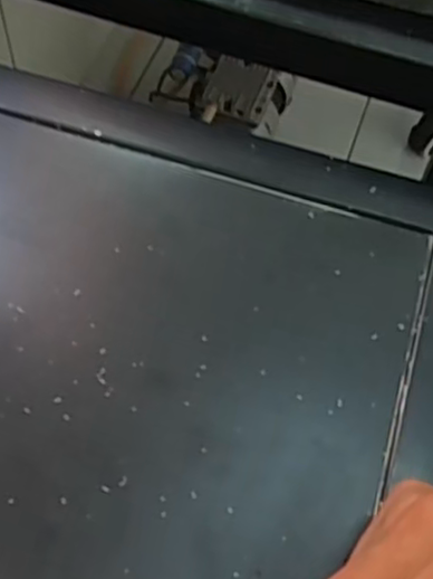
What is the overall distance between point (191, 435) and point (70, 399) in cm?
5.7

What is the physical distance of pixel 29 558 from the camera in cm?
31.2

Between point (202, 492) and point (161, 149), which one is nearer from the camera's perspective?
point (202, 492)

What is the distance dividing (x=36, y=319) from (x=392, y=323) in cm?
17.3

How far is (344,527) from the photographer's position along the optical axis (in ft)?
1.067

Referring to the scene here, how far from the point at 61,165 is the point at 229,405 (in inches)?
6.28

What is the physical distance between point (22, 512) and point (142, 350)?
0.089 metres

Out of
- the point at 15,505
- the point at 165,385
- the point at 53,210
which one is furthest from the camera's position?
the point at 53,210

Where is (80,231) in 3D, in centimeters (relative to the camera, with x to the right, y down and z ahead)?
(-6.8, -2.9, 38.9)

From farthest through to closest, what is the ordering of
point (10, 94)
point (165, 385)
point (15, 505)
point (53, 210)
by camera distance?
1. point (10, 94)
2. point (53, 210)
3. point (165, 385)
4. point (15, 505)

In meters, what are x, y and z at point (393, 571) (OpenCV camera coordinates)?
(0.058, 0.092, 0.251)

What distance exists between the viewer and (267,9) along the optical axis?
42.4 cm

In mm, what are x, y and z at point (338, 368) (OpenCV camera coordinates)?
(58, 37, 364)

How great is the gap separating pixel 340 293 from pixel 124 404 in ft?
0.399

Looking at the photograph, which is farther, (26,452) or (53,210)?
(53,210)

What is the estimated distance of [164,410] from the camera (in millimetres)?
348

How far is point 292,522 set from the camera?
0.325 meters

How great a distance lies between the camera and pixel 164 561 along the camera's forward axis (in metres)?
0.314

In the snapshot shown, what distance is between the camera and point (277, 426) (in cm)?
34.6

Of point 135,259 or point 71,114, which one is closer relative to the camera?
point 135,259

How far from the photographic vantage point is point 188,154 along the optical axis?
420 millimetres

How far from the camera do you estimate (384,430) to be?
1.143 feet

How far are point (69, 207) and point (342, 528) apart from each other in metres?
0.205
